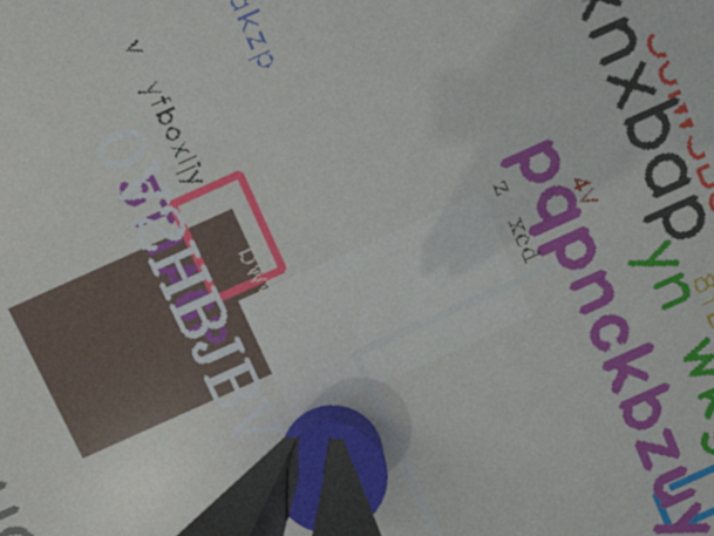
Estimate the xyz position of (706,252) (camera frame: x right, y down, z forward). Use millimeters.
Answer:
(153, -6, 194)

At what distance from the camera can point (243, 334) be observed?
18.9 centimetres

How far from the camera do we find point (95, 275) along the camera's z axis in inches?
7.37

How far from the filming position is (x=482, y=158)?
0.19m

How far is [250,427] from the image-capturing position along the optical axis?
0.19 metres

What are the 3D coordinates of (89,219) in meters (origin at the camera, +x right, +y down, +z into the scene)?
(-0.112, -0.020, 0.187)

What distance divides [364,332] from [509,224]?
7.8cm

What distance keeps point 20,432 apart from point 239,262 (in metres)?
0.12

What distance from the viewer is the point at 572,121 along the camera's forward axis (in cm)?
19.2

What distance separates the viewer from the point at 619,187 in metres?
0.19

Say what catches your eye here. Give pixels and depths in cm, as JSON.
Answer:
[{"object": "cylinder", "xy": [313, 456], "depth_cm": 16.9}]

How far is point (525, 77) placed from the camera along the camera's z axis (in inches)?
7.52

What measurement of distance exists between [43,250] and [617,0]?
0.26 m

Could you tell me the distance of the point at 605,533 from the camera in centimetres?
19.5

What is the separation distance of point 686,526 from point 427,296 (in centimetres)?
15.8
